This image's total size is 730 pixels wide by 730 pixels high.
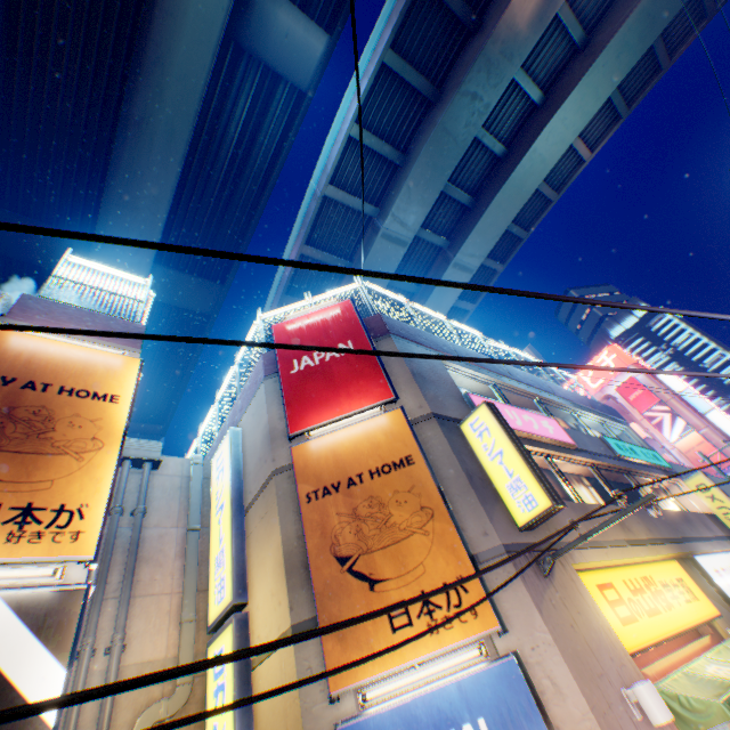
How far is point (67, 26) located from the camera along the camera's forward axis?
14.2 meters

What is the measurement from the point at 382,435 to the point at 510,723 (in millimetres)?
4705

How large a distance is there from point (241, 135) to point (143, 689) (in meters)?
21.0

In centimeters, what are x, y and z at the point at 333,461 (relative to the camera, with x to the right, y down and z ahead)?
(-66, 204, 772)

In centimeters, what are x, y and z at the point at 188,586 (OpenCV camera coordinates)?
(-418, 526, 865)

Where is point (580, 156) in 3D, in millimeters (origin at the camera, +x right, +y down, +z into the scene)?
(13134, -12716, 22297)

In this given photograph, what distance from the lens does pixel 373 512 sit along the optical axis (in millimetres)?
6816

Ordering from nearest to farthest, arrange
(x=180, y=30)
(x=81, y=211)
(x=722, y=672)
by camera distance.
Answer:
1. (x=722, y=672)
2. (x=180, y=30)
3. (x=81, y=211)

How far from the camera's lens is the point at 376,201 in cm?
2086

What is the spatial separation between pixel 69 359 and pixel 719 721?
12.0 meters

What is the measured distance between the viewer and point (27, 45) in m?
14.2

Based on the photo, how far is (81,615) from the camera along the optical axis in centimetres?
467

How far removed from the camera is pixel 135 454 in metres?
9.90

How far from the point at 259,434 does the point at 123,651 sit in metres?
4.97

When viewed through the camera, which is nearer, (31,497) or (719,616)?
(31,497)

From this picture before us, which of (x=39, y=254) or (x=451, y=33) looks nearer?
(x=451, y=33)

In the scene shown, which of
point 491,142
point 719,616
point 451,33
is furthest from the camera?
point 491,142

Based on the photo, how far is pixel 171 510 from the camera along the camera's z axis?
386 inches

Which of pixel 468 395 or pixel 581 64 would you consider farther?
pixel 581 64

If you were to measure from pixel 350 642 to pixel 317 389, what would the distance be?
17.1 ft

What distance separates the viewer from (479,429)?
8.02 meters

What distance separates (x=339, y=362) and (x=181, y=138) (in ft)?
45.9

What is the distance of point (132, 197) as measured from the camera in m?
17.1
